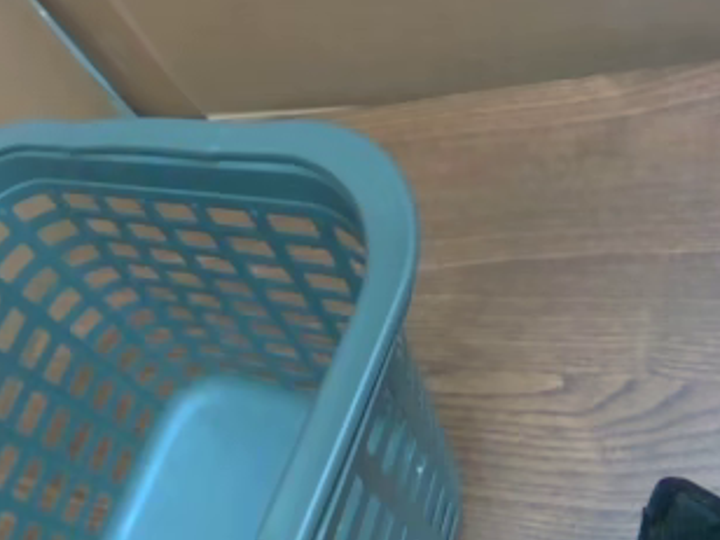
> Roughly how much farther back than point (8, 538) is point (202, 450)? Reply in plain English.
95 mm farther.
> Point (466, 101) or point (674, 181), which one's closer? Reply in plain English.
The nearer one is point (674, 181).
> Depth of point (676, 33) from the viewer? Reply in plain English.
I'd say 600 mm.
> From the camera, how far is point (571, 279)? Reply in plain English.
545 mm.
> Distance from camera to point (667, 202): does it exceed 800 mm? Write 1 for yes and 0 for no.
0
